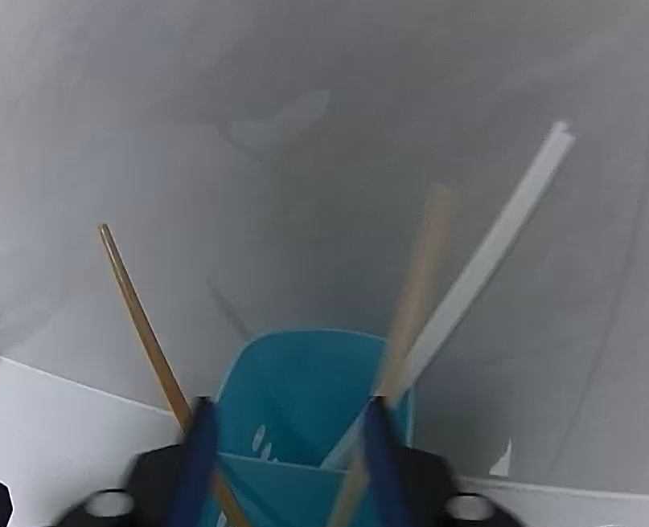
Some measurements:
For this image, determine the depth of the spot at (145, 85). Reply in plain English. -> Close to 202 mm.
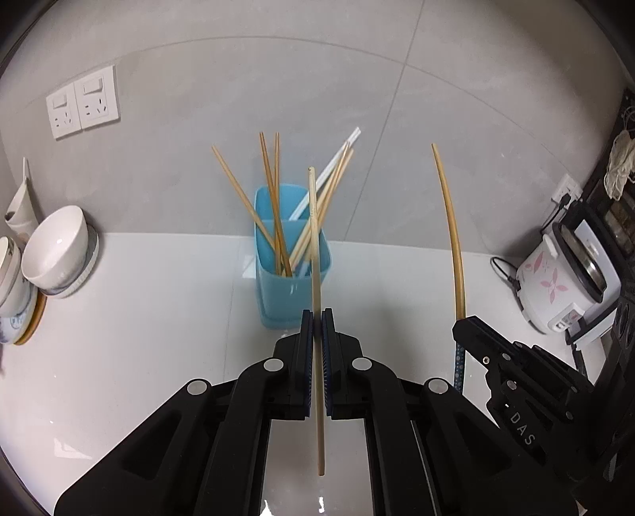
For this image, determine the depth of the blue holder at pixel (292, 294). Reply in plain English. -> Close to 268 mm.
